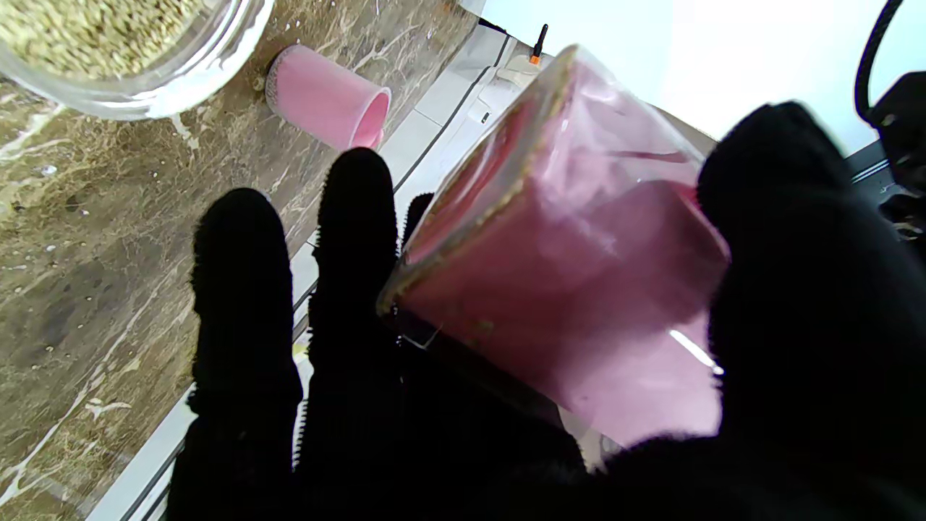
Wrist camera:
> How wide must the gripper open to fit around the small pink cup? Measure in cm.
About 5.6 cm.
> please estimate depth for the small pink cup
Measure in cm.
The depth is 28.4 cm.
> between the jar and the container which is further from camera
Looks like the jar.
